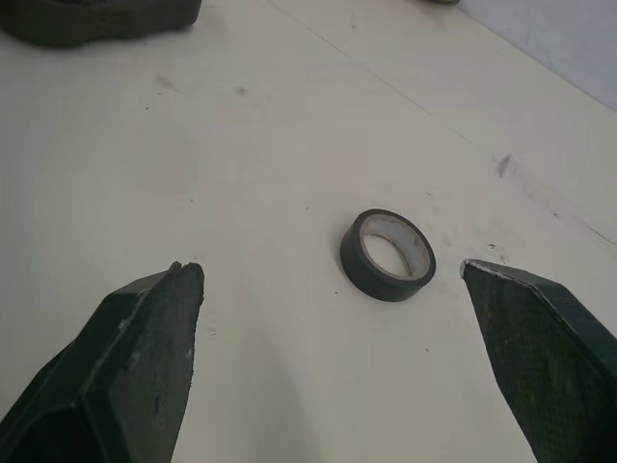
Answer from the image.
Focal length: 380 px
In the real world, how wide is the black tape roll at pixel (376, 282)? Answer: roughly 4.6 cm
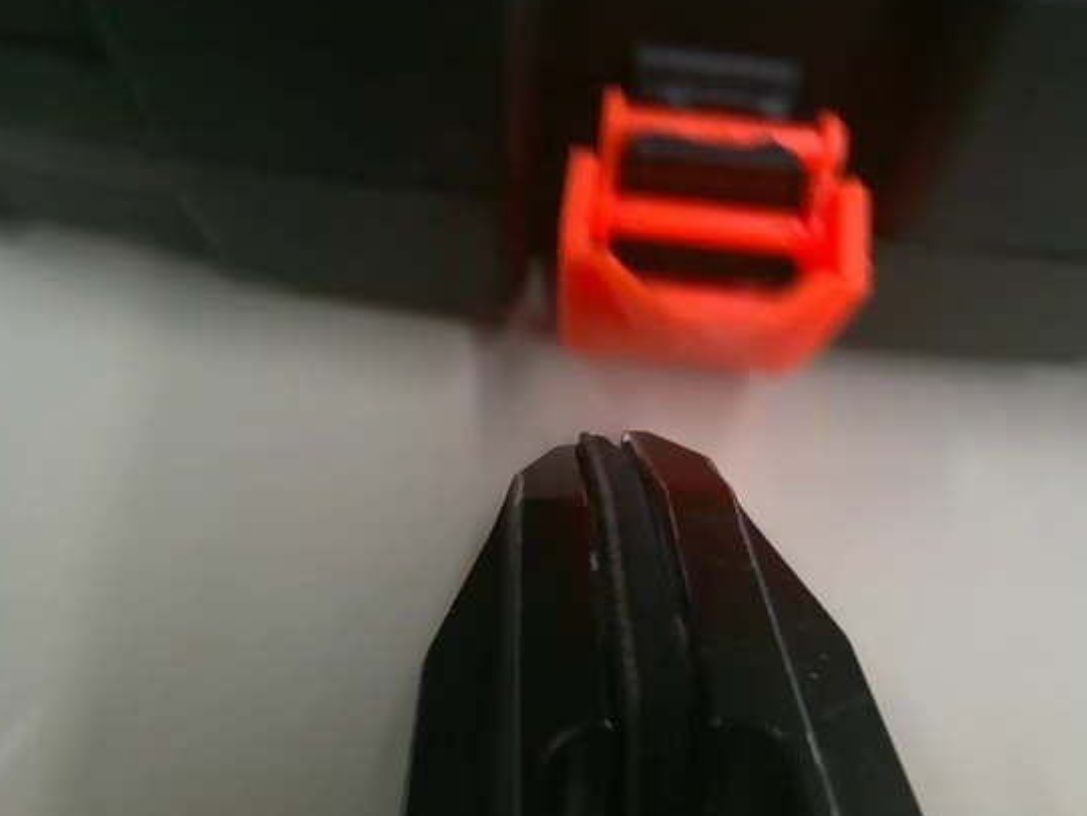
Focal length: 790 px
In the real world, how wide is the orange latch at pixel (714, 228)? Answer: roughly 2.8 cm
